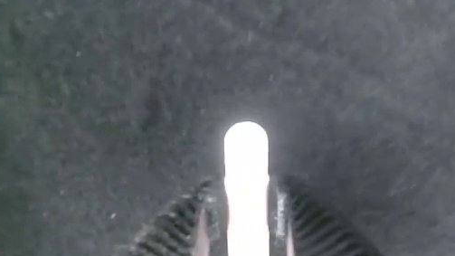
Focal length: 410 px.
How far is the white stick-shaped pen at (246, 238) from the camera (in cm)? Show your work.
Physical size ≈ 1.3 cm
Edge pixels: (227, 239), (269, 237)
Size in the image = √((269 - 227)² + (239 - 237)²) = 42 px
Depth = focal length × physical size / size in the image = 410 × 1.3 / 42 = 12.7 cm
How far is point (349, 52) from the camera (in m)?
0.106
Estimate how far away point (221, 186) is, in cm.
11.8
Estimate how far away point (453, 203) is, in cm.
12.3
